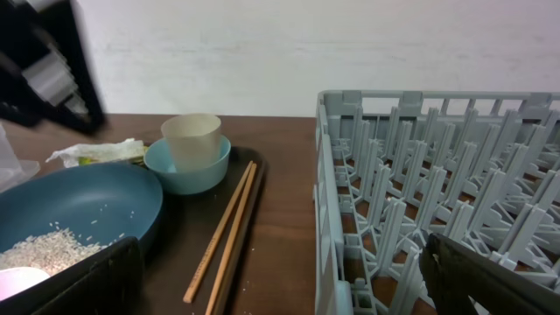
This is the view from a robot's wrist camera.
Take the rice at pixel (49,252) as the reference point: in the frame, is the bowl at pixel (191,182) up or down from it?
up

Someone wants to drag the bowl at pixel (191,182) to the rice at pixel (49,252). Do they drag it right or left in the picture?
left

